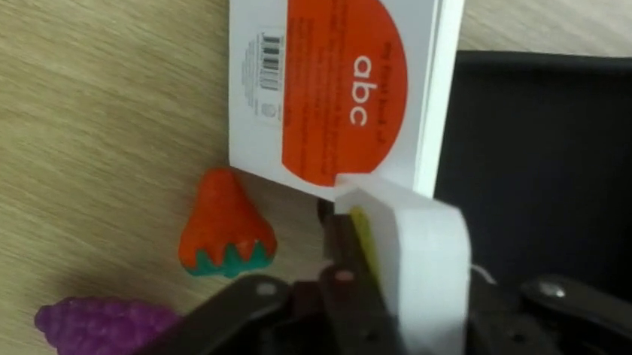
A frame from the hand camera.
**For this image, determine the depth of the point at (129,112). Tell me briefly.**
Around 253 millimetres.

**How far is the point at (534,340) from where the picture was taken? Tell me briefly.**
Maybe 100 millimetres.

**Depth estimate for the point at (59,317), please. Tell me briefly.**
The point at (59,317) sits about 253 millimetres away.

**Camera distance of the point at (78,262)? Tell me briefly.**
About 269 millimetres from the camera.

**At what distance from the camera does the point at (9,229) appear? Tell me briefly.**
Approximately 259 millimetres.

**From the point at (90,149), how far is the point at (59,317)? Tell me briefly.**
That's roughly 82 millimetres.

**I need to know if the point at (90,149) is closer than 200 millimetres to the camera.**
no

**what depth is the point at (631,79) at
Tell me briefly.**
I'd say 274 millimetres.

